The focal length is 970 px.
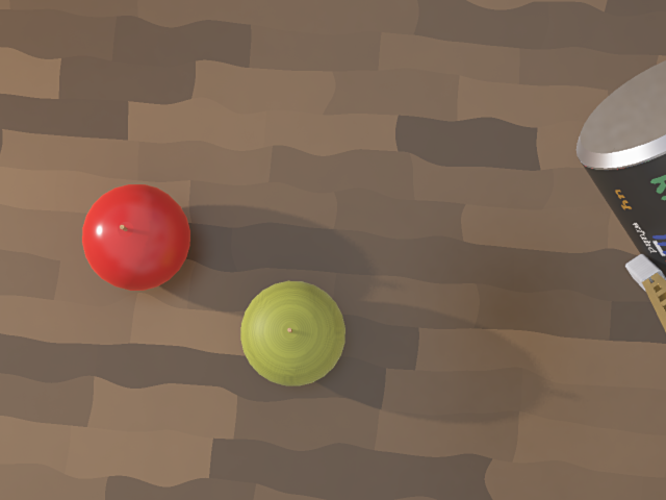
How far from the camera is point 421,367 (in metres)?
0.643

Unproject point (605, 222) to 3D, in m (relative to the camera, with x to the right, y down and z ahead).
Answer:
(0.183, -0.018, 0.655)

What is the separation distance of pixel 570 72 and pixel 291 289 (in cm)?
24.8

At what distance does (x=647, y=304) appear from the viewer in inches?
25.46

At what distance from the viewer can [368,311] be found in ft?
2.128

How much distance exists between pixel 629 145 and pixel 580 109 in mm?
302

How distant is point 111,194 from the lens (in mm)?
609

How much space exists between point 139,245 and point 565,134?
11.63 inches

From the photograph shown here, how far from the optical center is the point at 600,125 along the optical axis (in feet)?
1.323

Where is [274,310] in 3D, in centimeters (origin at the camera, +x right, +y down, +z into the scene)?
(-3.6, 3.7, 59.1)

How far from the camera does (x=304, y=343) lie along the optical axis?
1.924ft

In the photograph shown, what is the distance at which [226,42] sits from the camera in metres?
0.676

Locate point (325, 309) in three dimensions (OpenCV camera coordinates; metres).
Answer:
(-0.005, 0.037, 0.597)

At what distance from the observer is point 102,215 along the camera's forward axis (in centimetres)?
60.0

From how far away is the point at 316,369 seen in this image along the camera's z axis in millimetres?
595
